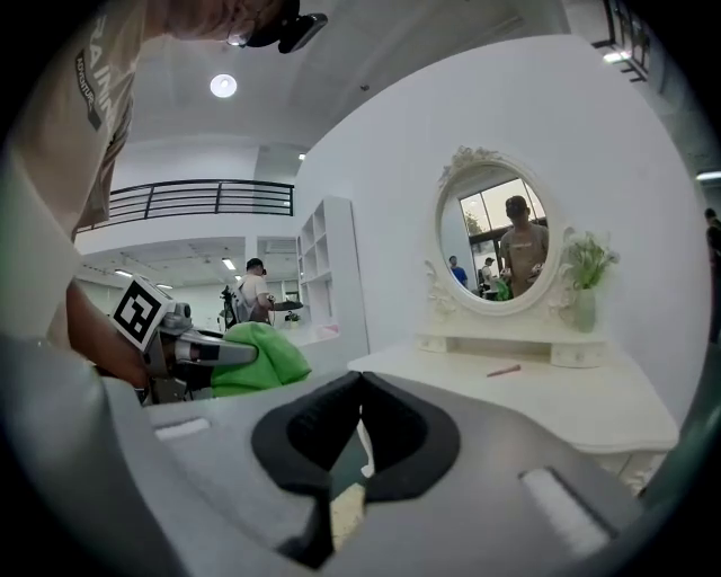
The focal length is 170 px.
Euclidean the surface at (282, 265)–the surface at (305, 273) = 3.63 meters
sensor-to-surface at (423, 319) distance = 0.90 meters
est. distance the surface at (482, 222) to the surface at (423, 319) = 0.58 meters
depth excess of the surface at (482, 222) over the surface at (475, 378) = 0.20 meters
